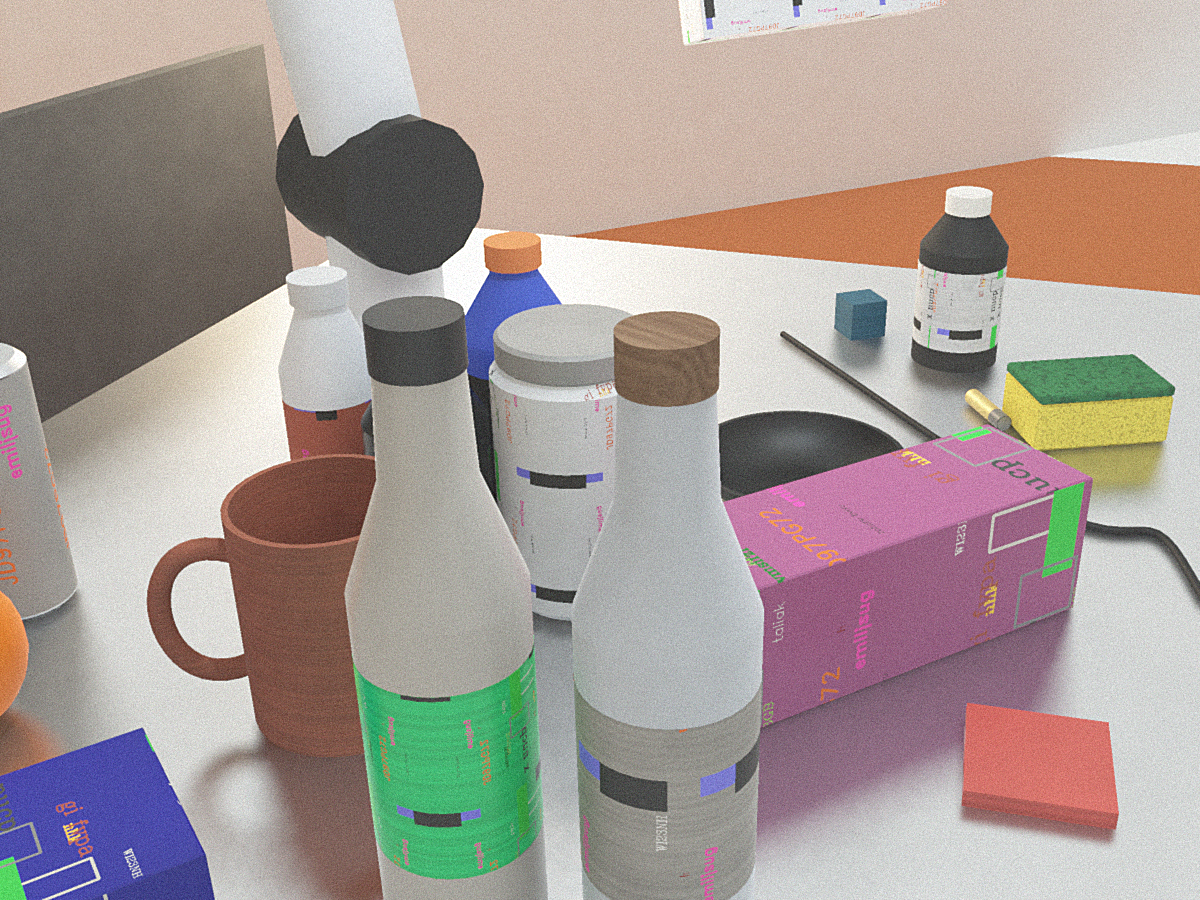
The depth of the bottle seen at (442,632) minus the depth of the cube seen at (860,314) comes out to -22 inches.
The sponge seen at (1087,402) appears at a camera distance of 32 inches.
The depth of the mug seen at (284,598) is 21 inches.
